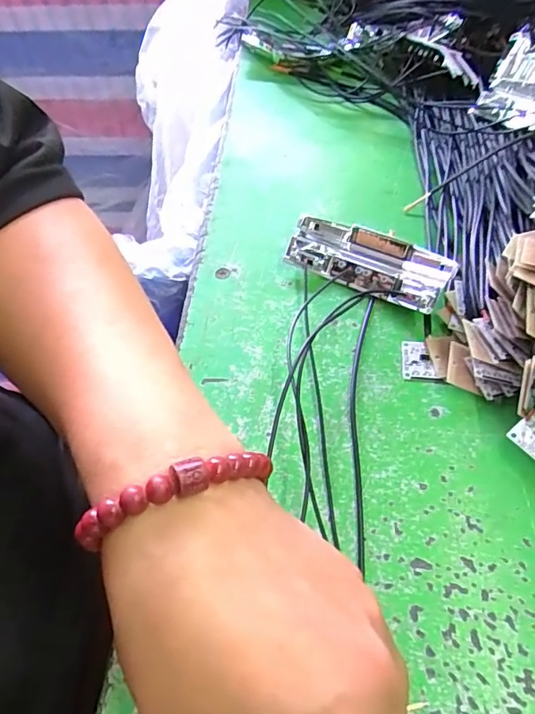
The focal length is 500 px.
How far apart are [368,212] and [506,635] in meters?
0.26

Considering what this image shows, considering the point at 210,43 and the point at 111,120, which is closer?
the point at 210,43

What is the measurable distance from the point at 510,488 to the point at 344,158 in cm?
26.8

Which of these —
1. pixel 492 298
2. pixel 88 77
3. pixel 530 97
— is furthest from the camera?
pixel 88 77

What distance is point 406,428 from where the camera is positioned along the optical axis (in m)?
0.25

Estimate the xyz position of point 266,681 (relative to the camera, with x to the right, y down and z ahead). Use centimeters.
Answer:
(0.0, 8.2, 12.7)

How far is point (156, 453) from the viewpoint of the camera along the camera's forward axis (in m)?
0.15

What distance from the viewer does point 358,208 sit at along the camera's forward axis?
1.155ft

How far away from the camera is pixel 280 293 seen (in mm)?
308

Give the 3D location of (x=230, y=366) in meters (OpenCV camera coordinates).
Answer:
(-0.021, 0.006, 0.278)

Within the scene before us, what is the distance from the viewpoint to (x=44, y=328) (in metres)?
0.19

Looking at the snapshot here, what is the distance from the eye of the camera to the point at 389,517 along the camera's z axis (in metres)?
0.23

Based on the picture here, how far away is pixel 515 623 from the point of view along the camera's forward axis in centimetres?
20.5

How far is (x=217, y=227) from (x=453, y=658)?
27.7 centimetres

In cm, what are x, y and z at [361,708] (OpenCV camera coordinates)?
(2.4, 9.1, 13.0)

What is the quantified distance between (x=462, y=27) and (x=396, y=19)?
6.7 cm

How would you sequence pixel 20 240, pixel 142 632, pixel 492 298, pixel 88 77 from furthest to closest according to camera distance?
pixel 88 77, pixel 492 298, pixel 20 240, pixel 142 632

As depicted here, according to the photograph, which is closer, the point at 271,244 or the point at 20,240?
the point at 20,240

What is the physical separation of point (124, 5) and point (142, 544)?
896mm

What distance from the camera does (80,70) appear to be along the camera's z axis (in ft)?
2.87

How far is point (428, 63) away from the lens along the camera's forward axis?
1.300 ft

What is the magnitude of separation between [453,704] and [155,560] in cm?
14.0

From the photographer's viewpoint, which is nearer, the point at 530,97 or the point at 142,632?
the point at 142,632
